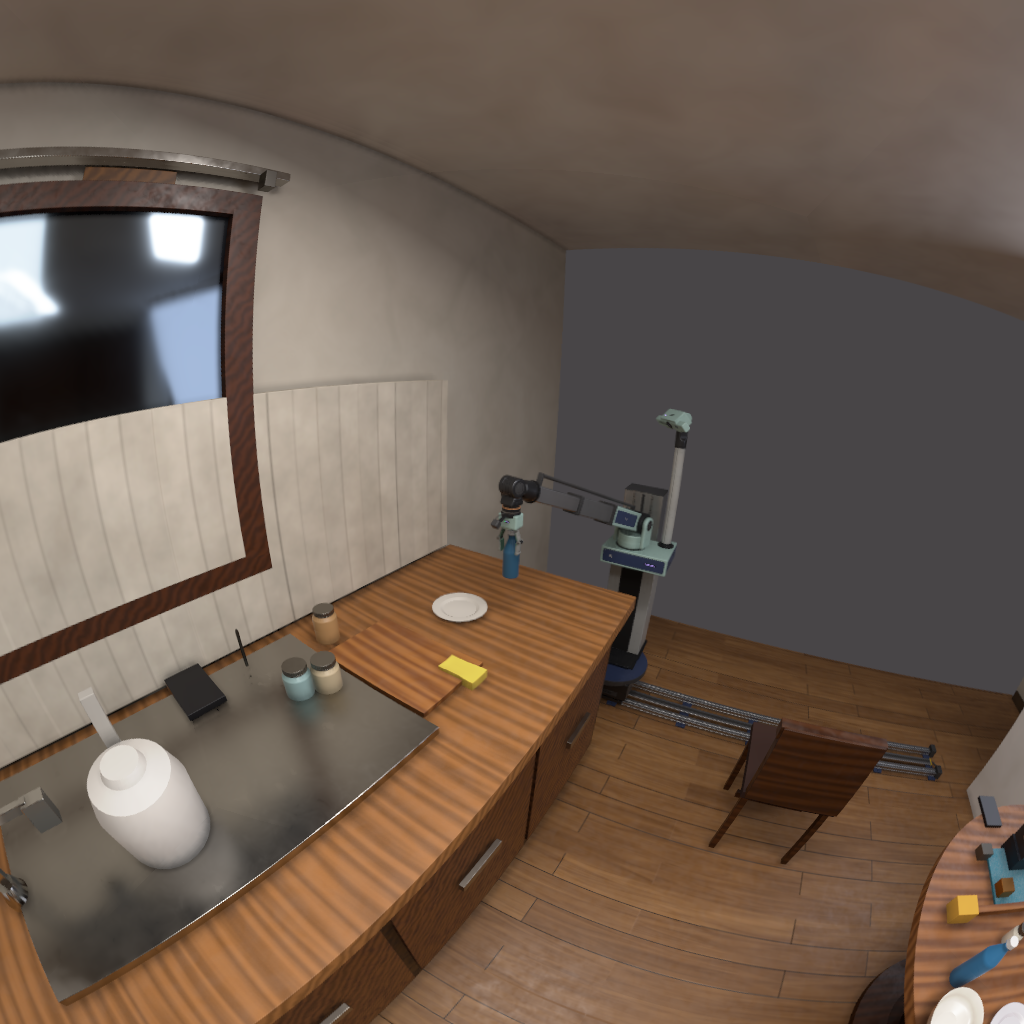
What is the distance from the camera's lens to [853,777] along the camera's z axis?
100.1 centimetres

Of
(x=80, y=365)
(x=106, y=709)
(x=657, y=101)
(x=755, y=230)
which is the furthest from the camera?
(x=755, y=230)

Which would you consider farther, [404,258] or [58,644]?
[404,258]

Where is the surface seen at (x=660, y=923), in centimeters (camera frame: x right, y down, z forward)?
(58.4, 161.8, 110.0)

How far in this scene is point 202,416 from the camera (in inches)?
40.82

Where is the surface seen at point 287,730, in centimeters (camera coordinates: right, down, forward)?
(-60.4, 58.8, 96.6)

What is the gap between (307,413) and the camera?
1.375m

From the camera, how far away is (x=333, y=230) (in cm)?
133.0

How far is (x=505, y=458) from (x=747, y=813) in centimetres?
251.3

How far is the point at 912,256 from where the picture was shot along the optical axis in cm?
137.9

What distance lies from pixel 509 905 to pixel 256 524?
1725mm

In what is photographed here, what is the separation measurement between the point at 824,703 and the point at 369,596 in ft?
9.601

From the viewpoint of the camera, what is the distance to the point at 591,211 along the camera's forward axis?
206.9cm

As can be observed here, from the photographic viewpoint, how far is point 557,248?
9.259 ft

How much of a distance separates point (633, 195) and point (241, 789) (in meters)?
2.789

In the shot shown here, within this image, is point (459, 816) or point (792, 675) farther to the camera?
point (792, 675)

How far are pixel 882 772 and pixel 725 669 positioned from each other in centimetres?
137.7

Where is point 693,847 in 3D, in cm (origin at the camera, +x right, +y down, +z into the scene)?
(81.9, 151.3, 144.2)

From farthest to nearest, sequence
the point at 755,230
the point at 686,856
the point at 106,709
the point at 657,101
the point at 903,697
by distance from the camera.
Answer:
1. the point at 903,697
2. the point at 755,230
3. the point at 686,856
4. the point at 657,101
5. the point at 106,709

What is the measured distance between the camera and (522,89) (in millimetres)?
939

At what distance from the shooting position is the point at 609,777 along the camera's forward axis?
1.895 metres

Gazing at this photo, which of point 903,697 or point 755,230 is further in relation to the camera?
point 903,697

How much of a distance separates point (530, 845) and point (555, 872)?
17.6cm
